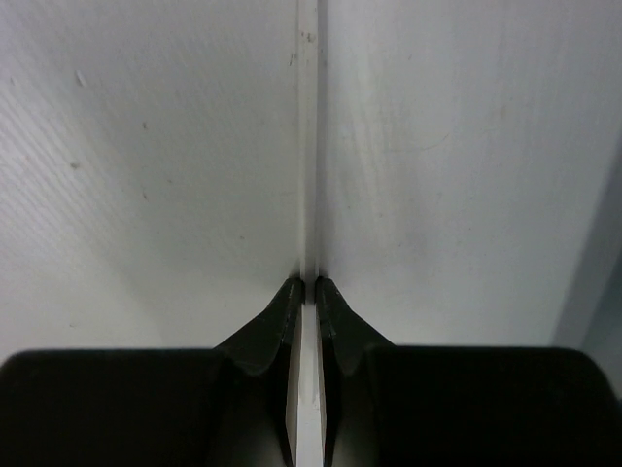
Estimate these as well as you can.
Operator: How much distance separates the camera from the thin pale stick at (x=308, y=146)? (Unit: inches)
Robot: 4.3 in
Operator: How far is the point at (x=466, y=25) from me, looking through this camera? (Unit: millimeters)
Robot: 92 mm
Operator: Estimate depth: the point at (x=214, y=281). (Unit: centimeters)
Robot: 14.2 cm
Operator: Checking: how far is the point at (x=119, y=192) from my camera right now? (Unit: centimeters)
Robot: 11.2 cm
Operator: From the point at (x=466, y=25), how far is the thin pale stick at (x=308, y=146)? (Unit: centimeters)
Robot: 4.9 cm
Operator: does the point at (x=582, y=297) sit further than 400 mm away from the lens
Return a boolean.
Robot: False
